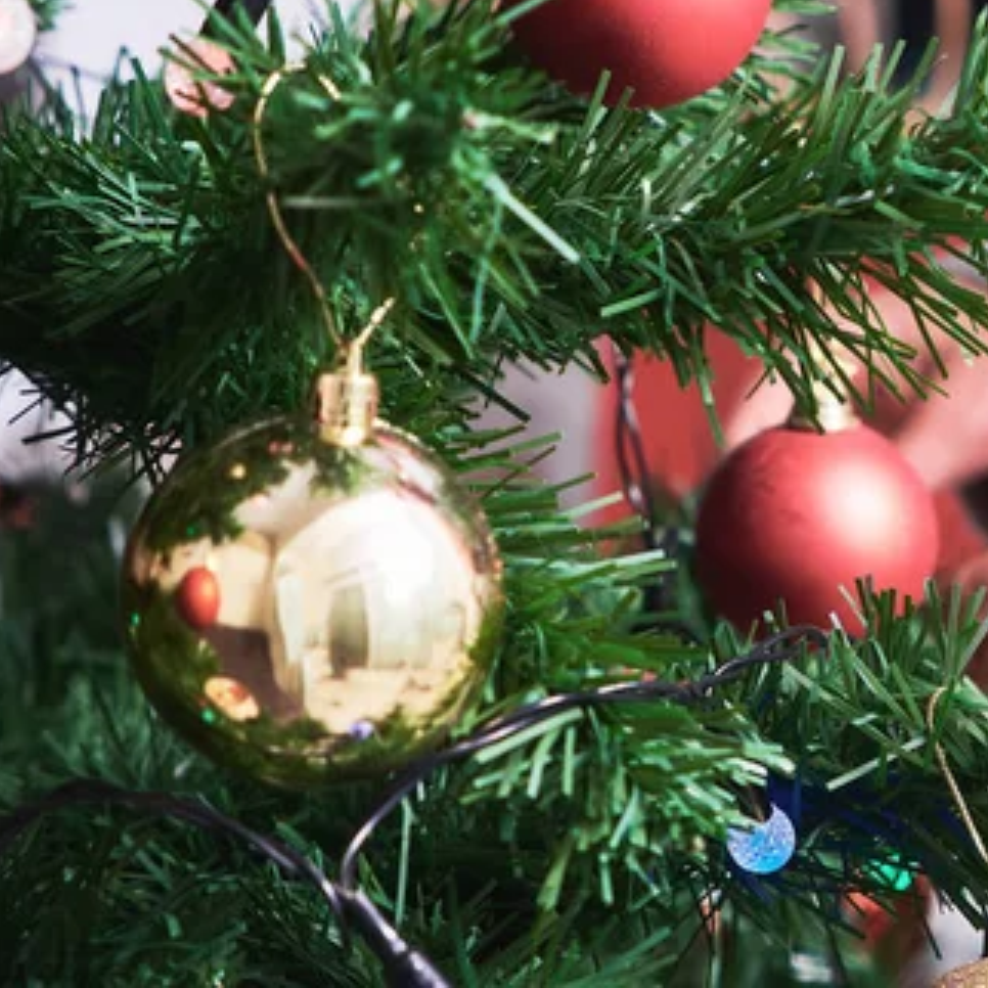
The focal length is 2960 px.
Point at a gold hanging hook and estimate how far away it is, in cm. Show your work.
Location: (351, 375)
Edge pixels: (265, 78), (360, 443)
Size in pixels = √((360 - 265)² + (443 - 78)²) = 377 px
True size ≈ 6.4 cm
Depth = focal length × true size / size in pixels = 2960 × 6.4 / 377 = 50.2 cm
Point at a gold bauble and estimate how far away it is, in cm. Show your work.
Location: (311, 596)
Edge pixels: (228, 765), (394, 431)
Size in pixels = √((394 - 228)² + (765 - 431)²) = 373 px
True size ≈ 6.2 cm
Depth = focal length × true size / size in pixels = 2960 × 6.2 / 373 = 49.2 cm
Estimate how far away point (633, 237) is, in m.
0.56
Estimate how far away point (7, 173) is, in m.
0.60
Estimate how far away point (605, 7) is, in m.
0.55
